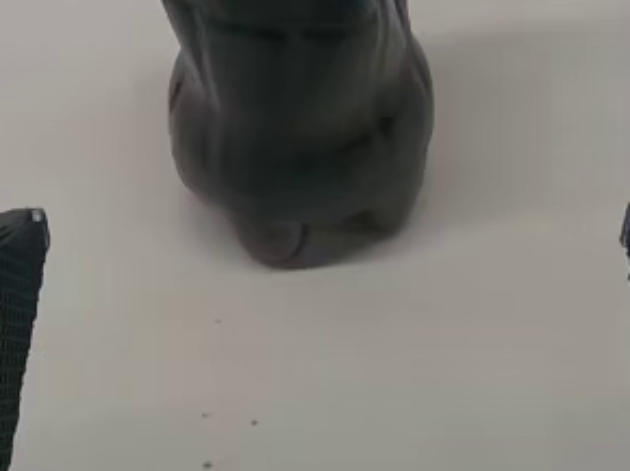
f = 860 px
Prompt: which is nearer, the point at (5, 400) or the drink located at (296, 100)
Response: Closer: the point at (5, 400)

